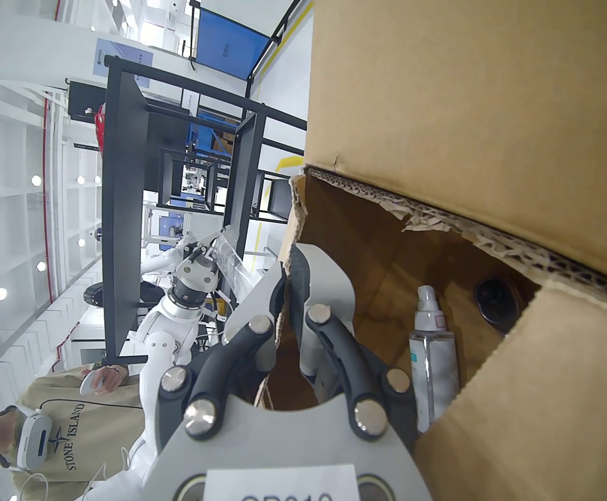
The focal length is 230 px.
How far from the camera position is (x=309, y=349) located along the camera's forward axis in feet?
0.267

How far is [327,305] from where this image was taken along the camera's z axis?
3.40 inches

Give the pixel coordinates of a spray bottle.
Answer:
[431, 351]

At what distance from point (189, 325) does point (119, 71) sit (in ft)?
1.894

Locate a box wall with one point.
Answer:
[296, 214]

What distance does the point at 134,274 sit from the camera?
0.800 metres

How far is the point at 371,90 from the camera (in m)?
0.099

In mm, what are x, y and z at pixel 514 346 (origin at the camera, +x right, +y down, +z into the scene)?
(58, 25, 56)

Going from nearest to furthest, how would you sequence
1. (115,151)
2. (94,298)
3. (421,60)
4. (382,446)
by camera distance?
(382,446) → (421,60) → (115,151) → (94,298)

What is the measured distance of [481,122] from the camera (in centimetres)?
6.6

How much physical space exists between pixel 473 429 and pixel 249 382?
6.8 cm

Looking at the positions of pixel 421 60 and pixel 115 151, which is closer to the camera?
pixel 421 60

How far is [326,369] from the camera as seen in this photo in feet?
0.245

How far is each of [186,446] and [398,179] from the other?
0.343ft

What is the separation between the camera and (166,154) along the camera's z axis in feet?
4.403

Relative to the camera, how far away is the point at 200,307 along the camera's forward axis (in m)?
0.434

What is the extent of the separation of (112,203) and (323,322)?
66.6 cm

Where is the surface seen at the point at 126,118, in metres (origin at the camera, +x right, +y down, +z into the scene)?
(-0.426, -0.337, 0.556)

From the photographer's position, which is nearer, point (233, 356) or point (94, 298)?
point (233, 356)
